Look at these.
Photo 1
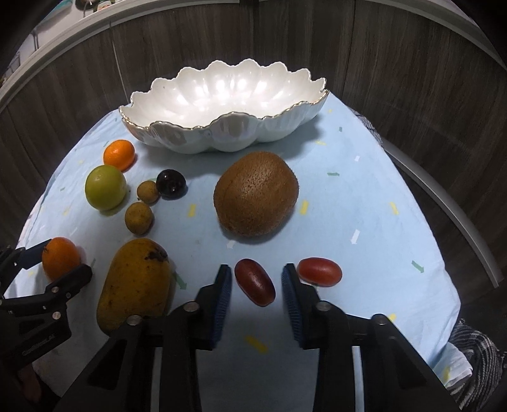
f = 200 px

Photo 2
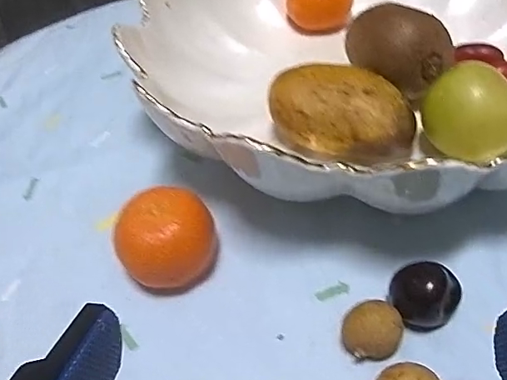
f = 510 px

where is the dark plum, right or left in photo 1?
left
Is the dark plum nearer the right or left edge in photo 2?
right
